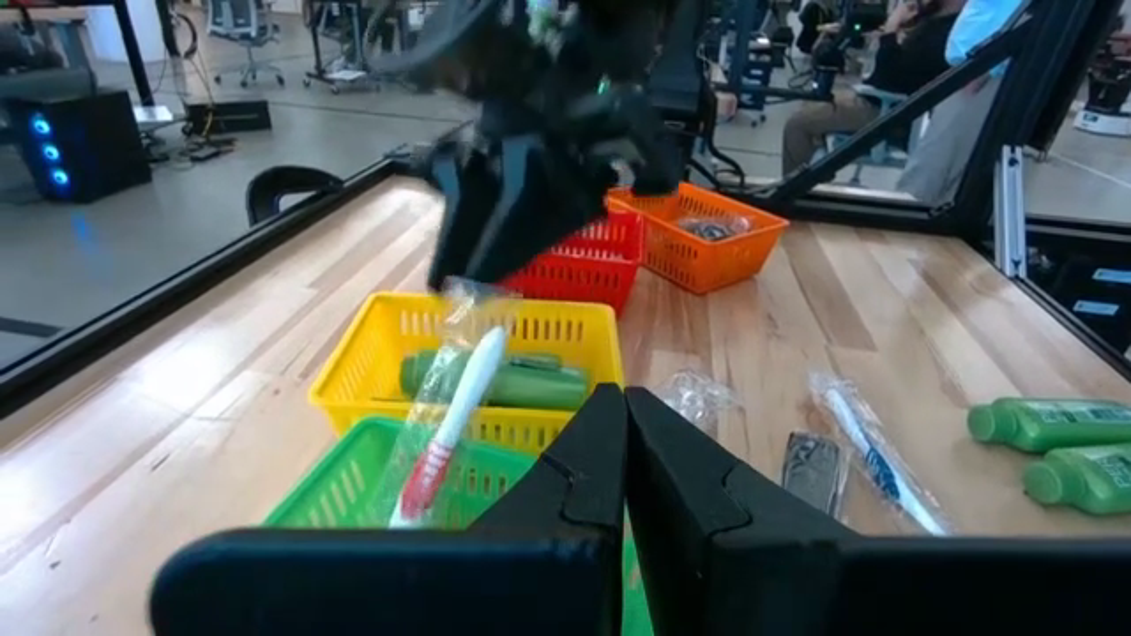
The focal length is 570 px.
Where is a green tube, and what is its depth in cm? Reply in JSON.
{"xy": [543, 386], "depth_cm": 30.8}
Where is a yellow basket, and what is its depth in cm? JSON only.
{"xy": [568, 329], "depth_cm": 36.6}
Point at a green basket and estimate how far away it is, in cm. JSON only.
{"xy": [340, 497], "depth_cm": 23.8}
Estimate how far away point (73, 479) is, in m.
0.291
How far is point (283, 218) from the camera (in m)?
0.586
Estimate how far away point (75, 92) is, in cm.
281.3
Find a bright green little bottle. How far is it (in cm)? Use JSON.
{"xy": [1082, 476], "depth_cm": 30.4}
